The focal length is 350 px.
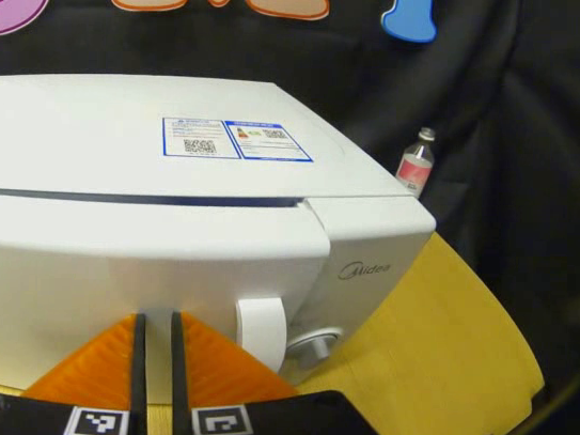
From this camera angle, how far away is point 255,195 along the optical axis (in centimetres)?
15.3

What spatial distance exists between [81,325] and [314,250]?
11.4 cm

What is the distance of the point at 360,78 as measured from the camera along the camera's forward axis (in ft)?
1.92

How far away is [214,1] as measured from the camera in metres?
0.40

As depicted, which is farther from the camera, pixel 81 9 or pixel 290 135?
pixel 81 9

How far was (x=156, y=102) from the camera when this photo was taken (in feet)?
0.76

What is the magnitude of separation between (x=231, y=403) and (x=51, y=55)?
0.55 m

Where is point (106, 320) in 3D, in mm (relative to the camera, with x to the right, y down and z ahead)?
(-78, 57, 134)

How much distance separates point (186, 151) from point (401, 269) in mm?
144

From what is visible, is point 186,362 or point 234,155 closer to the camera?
point 186,362

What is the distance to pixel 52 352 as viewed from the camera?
0.15m

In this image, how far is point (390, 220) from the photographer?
0.17 metres

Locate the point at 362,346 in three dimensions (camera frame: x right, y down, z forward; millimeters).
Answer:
(103, 178, 393)

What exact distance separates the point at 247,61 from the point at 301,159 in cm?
38.2

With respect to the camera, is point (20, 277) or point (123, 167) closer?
point (20, 277)

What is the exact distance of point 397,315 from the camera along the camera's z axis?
1.478 feet

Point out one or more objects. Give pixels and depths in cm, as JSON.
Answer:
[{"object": "metal dial", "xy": [316, 341], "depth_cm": 21.2}, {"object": "sticker", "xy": [240, 135], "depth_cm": 20.7}, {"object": "microwave oven", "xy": [104, 228], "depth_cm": 11.0}, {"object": "white knob", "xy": [262, 330], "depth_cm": 14.5}, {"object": "small bottle", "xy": [416, 162], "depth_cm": 56.3}]

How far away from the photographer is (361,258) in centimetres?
16.7
